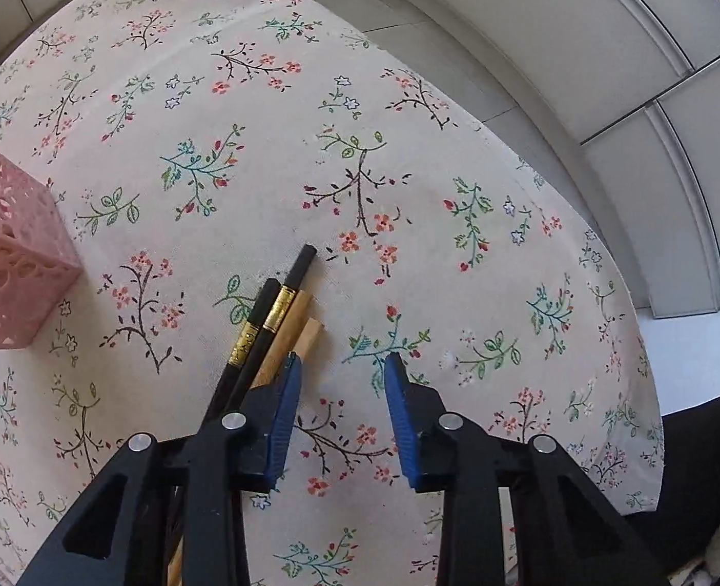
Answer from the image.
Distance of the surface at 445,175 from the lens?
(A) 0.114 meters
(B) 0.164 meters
B
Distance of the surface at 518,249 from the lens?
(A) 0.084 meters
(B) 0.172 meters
B
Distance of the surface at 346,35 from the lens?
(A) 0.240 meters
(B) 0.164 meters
B
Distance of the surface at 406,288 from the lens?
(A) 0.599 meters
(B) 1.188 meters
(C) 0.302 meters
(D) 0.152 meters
D
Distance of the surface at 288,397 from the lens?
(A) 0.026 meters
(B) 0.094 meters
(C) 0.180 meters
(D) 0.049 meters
B
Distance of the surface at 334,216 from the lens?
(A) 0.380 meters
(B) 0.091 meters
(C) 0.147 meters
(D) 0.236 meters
C
